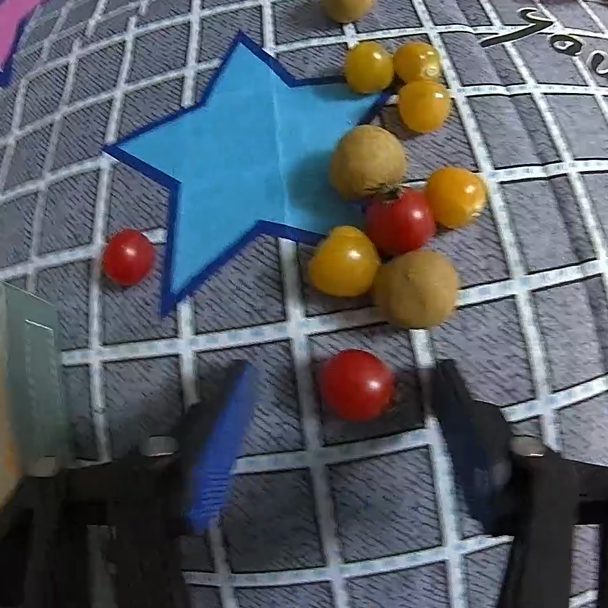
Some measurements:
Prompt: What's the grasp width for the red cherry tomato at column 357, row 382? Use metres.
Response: 0.023 m

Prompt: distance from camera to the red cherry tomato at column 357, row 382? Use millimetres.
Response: 111 mm

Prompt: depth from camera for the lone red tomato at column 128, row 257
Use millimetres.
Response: 128 mm

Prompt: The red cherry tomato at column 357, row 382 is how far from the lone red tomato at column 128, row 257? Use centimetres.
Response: 8.9 cm

